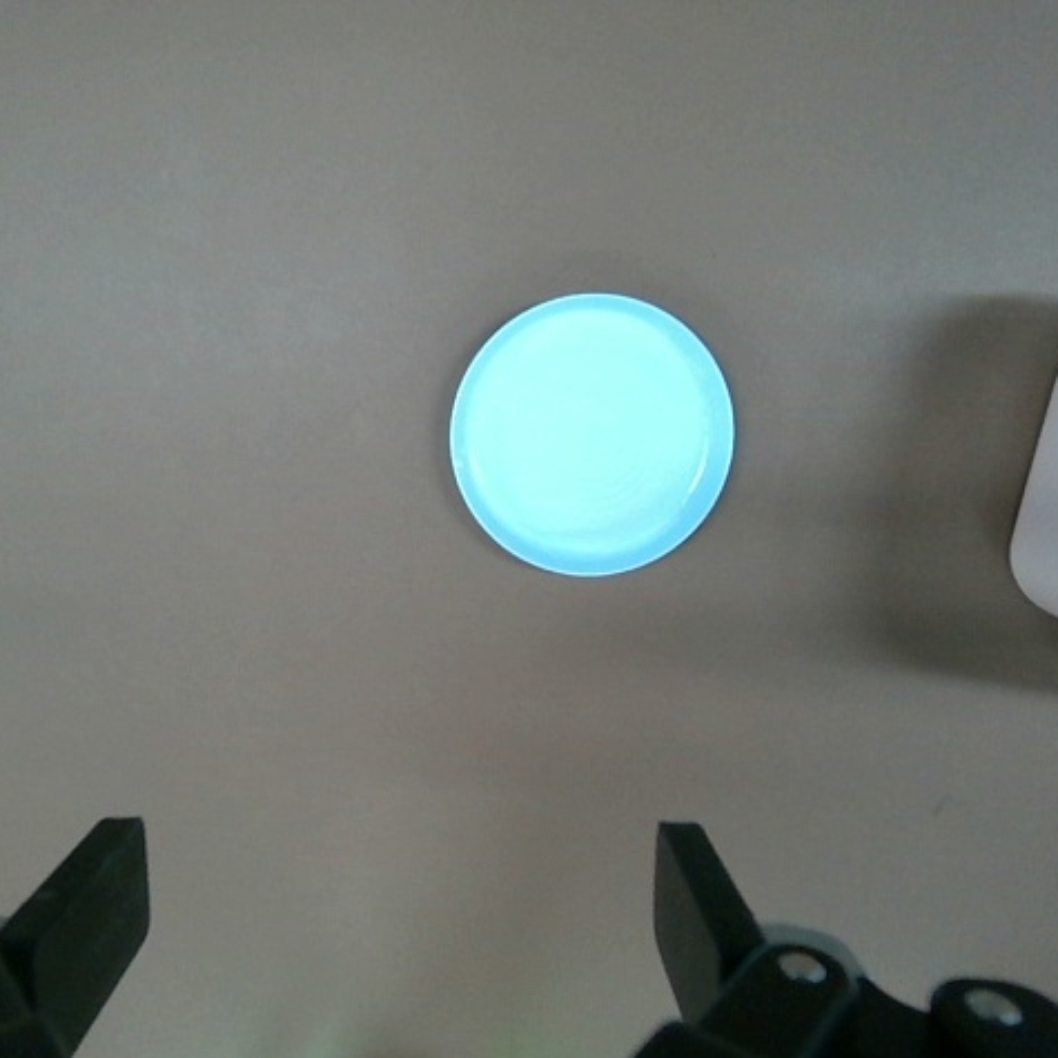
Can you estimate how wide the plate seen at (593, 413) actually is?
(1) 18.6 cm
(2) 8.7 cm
(1) 18.6 cm
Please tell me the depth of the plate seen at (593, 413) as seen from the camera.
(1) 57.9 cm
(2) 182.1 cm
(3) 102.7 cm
(1) 57.9 cm
